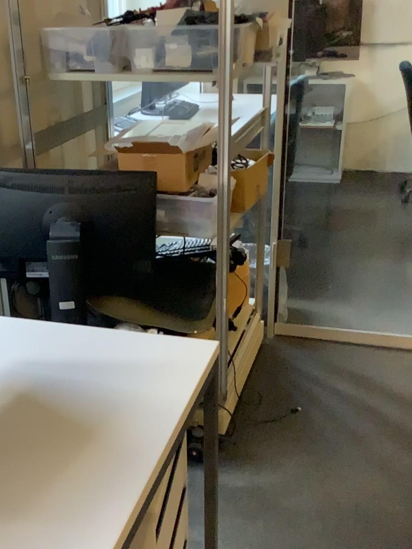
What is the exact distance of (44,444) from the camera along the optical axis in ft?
4.07

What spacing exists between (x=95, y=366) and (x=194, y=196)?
1036mm

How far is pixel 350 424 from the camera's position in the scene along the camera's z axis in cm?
261

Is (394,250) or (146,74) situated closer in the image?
(146,74)

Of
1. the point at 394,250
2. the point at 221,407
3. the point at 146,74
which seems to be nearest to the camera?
the point at 221,407

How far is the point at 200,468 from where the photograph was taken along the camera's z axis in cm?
172

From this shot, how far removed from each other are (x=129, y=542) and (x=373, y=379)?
69.3 inches

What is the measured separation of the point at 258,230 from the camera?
3113 mm

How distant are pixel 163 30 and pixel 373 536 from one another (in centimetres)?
167

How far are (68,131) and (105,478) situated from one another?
1.92m

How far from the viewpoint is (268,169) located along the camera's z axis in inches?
117

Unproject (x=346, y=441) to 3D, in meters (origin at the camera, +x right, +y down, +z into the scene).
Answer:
(0.49, 0.58, 2.51)

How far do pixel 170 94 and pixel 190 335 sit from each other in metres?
1.00

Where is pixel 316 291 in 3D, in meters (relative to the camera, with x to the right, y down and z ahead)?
(0.56, 0.09, 3.72)

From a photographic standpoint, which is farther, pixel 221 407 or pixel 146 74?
pixel 146 74

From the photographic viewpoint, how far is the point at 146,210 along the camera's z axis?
2.31 meters

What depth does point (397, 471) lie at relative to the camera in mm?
2349

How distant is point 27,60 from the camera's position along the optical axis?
2.37 meters

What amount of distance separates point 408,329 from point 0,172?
193cm

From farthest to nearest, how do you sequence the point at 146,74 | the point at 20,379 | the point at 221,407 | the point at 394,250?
the point at 394,250, the point at 146,74, the point at 221,407, the point at 20,379

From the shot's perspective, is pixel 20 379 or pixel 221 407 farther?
pixel 221 407

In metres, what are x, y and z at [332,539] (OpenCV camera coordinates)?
(0.36, 0.76, 2.06)

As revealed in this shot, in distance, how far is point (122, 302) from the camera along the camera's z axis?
242cm
